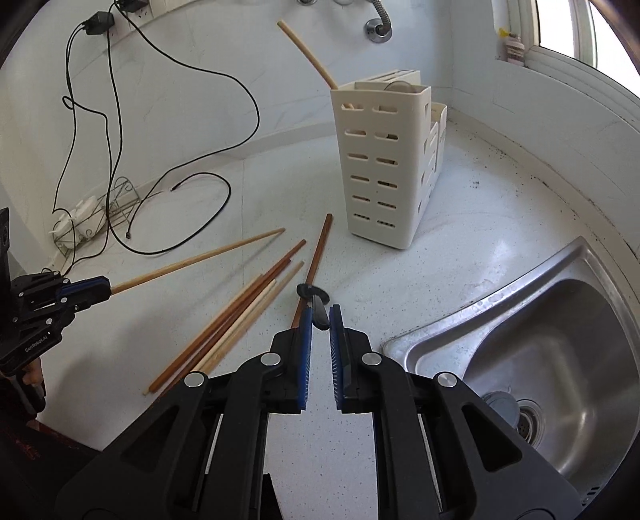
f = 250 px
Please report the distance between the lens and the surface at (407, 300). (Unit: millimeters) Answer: approx. 226 mm
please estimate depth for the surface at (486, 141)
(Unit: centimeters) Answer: approx. 44.6 cm
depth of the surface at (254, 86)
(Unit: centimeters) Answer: approx. 41.5 cm
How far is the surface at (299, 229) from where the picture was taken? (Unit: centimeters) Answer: approx. 32.0 cm
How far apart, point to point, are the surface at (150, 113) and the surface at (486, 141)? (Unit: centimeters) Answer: approx. 77.6 cm
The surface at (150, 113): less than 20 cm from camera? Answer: no
